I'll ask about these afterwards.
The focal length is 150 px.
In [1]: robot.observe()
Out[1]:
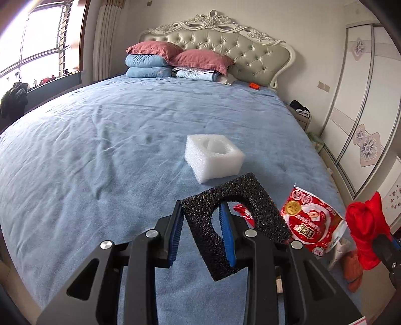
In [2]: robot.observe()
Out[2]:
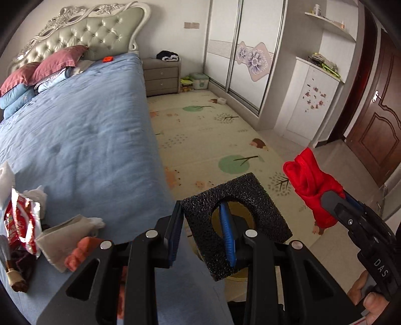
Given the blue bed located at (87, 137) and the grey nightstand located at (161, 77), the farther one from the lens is the grey nightstand.
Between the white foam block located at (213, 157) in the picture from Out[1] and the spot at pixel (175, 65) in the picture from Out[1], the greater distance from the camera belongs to the spot at pixel (175, 65) in the picture from Out[1].
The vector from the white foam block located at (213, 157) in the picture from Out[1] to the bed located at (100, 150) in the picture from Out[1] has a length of 0.27 m.
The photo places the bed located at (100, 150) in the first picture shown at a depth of 0.31 m.
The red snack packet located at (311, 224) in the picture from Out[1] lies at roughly 0.17 m from the camera.
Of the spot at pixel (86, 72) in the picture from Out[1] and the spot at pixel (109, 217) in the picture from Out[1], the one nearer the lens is the spot at pixel (109, 217) in the picture from Out[1].
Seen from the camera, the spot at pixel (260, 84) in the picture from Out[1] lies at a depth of 1.56 m.
